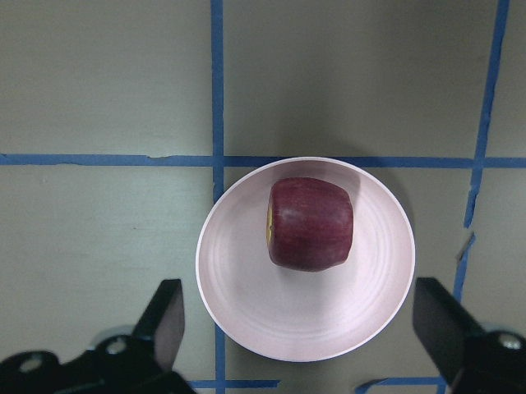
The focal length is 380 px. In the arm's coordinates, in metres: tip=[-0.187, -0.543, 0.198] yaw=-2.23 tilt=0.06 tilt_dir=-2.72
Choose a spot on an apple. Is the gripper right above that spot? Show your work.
Apple: at (309, 213)
Spot straight below the gripper: (279, 207)
Offset right in the picture ≈ 0.022 m
Offset up in the picture ≈ -0.003 m
Picture right, in the arm's axes = (cos(yaw), sin(yaw)) = (cos(-2.23), sin(-2.23)) = (-0.612, -0.790)
Picture up, in the arm's axes = (-sin(yaw), cos(yaw)) = (0.790, -0.612)
Move = offset right × picture right + offset up × picture up = 0.022 × (-0.612, -0.790) + (-0.003) × (0.790, -0.612) = (-0.016, -0.016) m
Goal = tip + move = (-0.187, -0.543) + (-0.016, -0.016) = (-0.203, -0.559) m
Distance to move = √((-0.016)² + (-0.016)²) = 0.023 m
Lined up (within 0.02 m)? 0.023 ≥ 0.02, so no
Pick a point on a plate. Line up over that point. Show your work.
Plate: at (289, 315)
Spot straight below the gripper: (279, 207)
Offset right in the picture ≈ 0.012 m
Offset up in the picture ≈ -0.130 m
Picture right, in the arm's axes = (cos(yaw), sin(yaw)) = (cos(-2.23), sin(-2.23)) = (-0.612, -0.790)
Picture up, in the arm's axes = (-sin(yaw), cos(yaw)) = (0.790, -0.612)
Move = offset right × picture right + offset up × picture up = 0.012 × (-0.612, -0.790) + (-0.130) × (0.790, -0.612) = (-0.110, 0.070) m
Goal = tip + move = (-0.187, -0.543) + (-0.110, 0.070) = (-0.297, -0.473) m
Distance to move = √((-0.110)² + 0.070²) = 0.130 m
Lined up before moving (within 0.02 m)? 0.130 ≥ 0.02, so no
